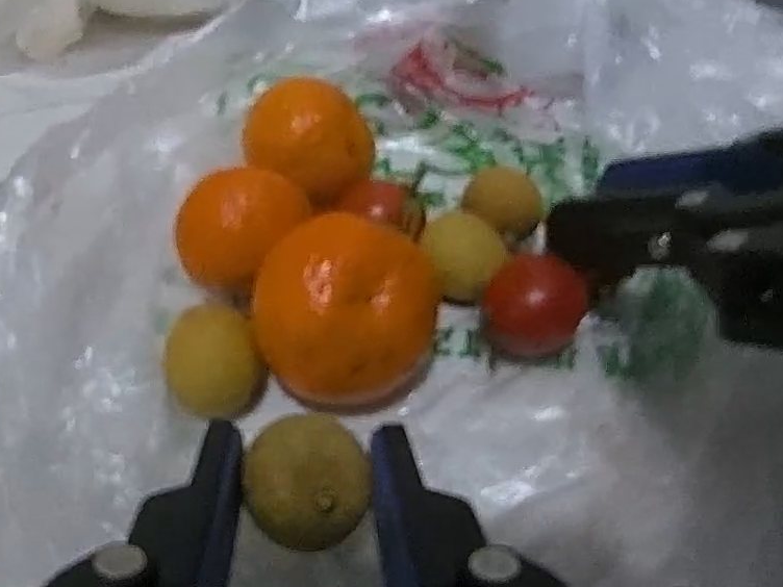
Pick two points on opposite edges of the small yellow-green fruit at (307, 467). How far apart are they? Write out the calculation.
Real size ≈ 2.5 cm
Opposite edges: (307, 414), (307, 552)
Size in the image = 552 - 414 = 138 px
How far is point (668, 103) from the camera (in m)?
0.193
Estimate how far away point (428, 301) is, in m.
0.144
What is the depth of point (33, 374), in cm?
13.7
